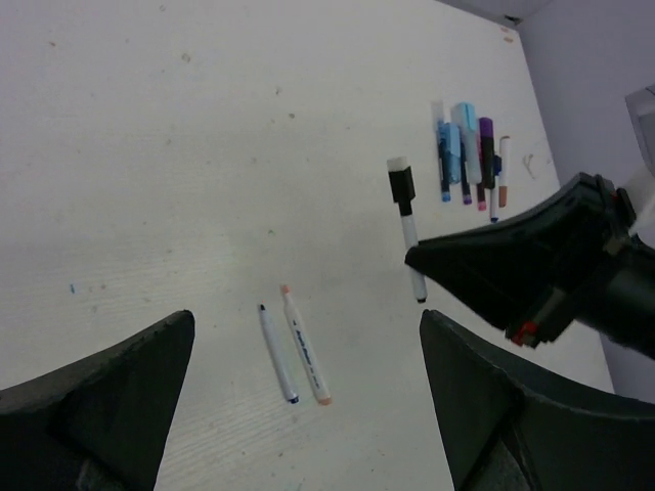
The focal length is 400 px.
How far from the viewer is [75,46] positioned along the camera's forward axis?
0.974 feet

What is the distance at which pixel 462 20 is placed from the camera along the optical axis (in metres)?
0.618

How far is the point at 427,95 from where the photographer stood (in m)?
0.529

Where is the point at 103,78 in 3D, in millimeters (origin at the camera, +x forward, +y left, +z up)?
(304, 177, 131)

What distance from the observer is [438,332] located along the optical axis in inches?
4.87

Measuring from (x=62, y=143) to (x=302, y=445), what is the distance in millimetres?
299

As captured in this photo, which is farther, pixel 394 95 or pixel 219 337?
pixel 394 95

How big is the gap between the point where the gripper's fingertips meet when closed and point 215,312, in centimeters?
19.3

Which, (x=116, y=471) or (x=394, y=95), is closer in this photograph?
(x=116, y=471)

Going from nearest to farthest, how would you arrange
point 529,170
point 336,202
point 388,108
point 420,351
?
point 336,202 → point 420,351 → point 388,108 → point 529,170

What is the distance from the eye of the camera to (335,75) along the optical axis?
1.452 ft

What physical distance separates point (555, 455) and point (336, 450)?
330 millimetres

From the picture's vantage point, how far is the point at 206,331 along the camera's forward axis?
1.022ft

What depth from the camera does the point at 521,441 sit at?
0.238 feet

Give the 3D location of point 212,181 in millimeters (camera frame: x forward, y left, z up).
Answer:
(338, 103, 57)

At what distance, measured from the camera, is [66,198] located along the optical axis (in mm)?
275

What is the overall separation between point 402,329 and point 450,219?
16.6 centimetres

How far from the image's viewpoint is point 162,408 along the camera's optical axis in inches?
4.61

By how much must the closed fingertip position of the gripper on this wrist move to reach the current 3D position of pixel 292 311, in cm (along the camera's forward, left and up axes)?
(20.3, 2.8, -3.1)

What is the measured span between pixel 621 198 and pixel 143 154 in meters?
0.329

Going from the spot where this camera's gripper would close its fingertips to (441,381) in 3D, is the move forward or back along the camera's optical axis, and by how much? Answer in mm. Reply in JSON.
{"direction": "back", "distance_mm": 28}

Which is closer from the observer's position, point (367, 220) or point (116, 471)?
point (116, 471)

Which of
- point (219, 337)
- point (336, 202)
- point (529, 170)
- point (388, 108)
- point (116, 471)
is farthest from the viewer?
point (529, 170)

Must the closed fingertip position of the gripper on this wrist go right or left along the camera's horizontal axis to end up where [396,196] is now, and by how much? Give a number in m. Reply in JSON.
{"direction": "right", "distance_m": 0.053}

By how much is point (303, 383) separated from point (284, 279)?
0.303 feet

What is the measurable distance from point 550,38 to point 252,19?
618 millimetres

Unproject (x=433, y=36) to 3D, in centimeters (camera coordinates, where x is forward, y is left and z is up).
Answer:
(56.5, -14.2, 30.3)
